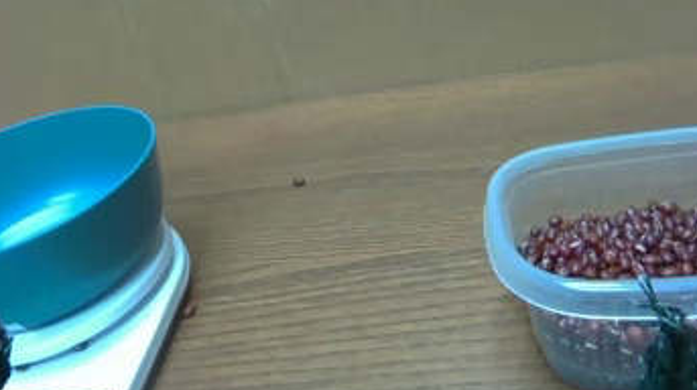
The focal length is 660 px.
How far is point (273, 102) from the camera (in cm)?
66.1
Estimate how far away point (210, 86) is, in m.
0.665
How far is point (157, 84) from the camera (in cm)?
67.5
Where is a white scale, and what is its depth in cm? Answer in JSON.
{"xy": [84, 360], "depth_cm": 34.6}
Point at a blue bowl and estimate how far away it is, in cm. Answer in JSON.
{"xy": [17, 185], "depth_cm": 44.9}
